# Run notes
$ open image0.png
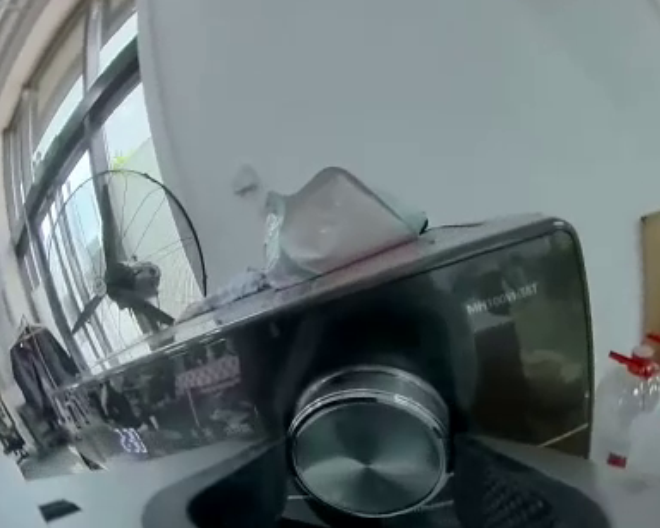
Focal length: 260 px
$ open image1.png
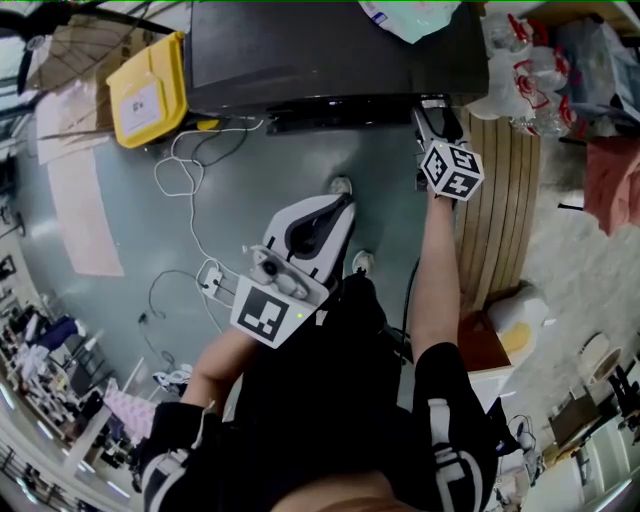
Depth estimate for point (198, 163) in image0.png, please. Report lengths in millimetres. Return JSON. {"answer_mm": 1135}
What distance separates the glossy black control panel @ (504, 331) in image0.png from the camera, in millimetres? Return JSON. {"answer_mm": 75}
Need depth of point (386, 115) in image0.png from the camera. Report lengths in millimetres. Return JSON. {"answer_mm": 904}
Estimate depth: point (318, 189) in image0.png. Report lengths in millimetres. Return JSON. {"answer_mm": 212}
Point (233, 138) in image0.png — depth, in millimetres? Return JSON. {"answer_mm": 1073}
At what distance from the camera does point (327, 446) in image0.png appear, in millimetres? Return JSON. {"answer_mm": 74}
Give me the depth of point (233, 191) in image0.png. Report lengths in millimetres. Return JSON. {"answer_mm": 1106}
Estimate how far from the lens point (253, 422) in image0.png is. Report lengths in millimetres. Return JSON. {"answer_mm": 96}
